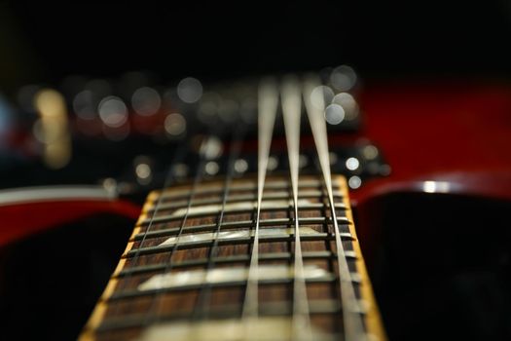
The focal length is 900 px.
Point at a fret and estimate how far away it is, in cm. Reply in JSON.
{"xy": [231, 313], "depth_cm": 16.9}
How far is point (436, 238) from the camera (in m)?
0.223
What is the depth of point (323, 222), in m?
0.195
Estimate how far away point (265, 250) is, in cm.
18.6
